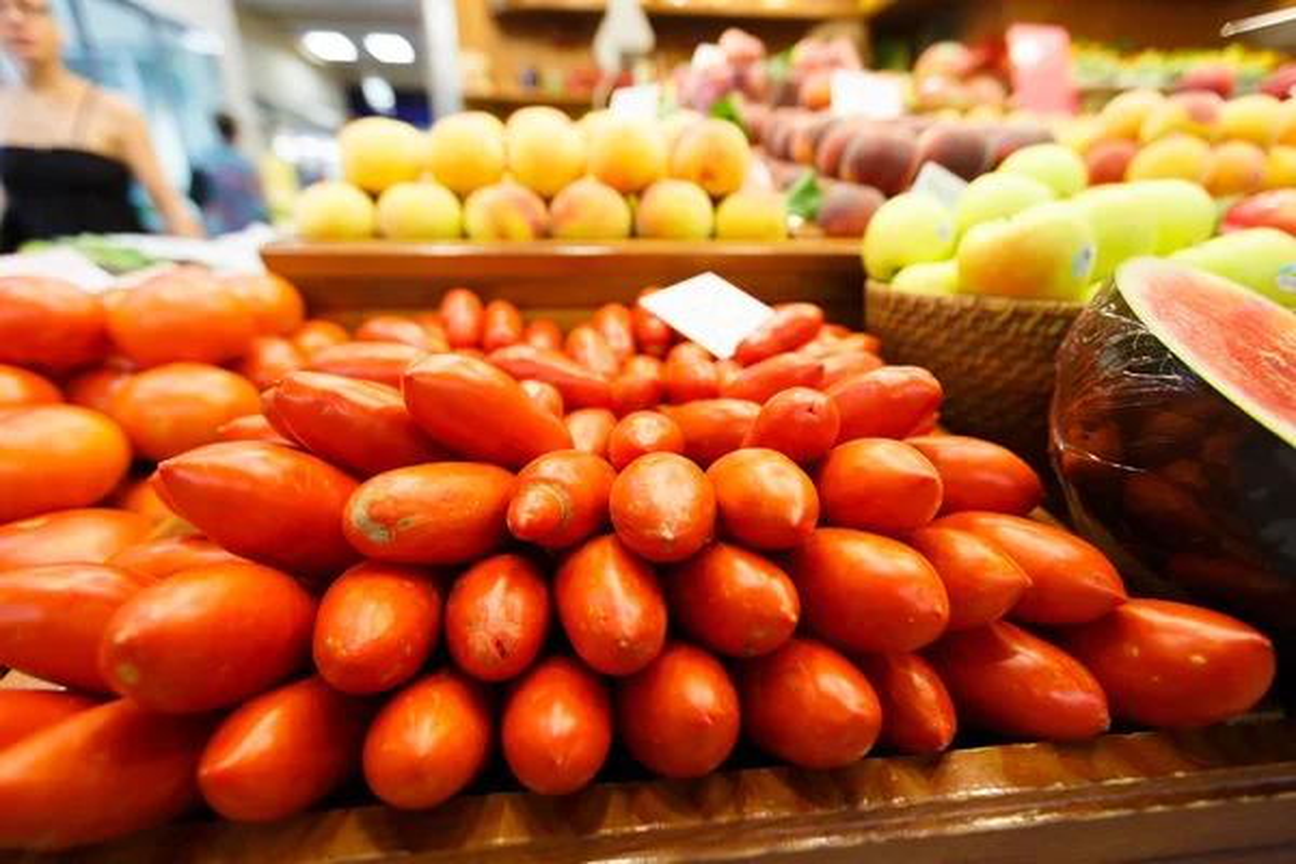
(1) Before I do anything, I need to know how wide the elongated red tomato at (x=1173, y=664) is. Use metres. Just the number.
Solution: 0.048
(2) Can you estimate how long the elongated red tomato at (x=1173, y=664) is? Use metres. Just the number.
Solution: 0.086
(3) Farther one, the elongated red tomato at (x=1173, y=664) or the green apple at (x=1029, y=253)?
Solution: green apple
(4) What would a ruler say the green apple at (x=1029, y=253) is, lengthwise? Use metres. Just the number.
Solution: 0.078
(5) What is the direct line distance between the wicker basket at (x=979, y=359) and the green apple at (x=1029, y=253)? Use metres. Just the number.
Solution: 0.066
